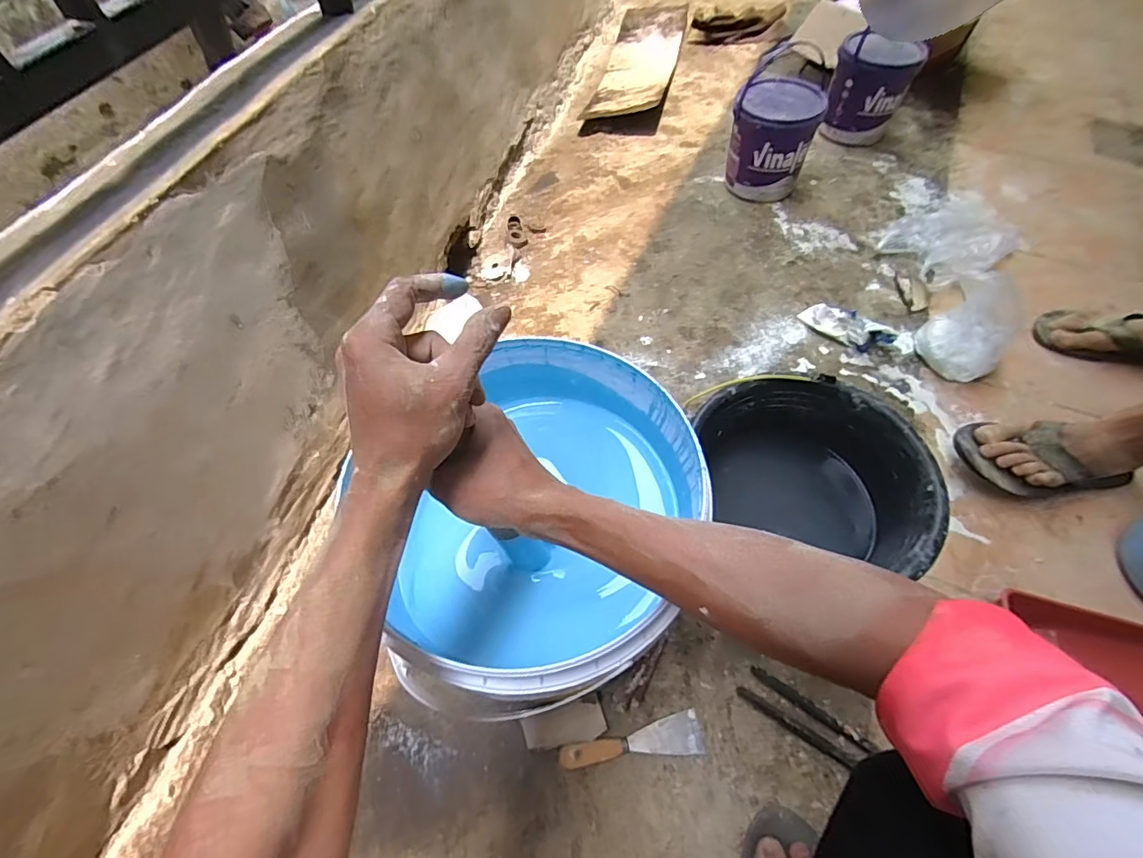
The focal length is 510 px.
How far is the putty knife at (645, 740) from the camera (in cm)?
62.2
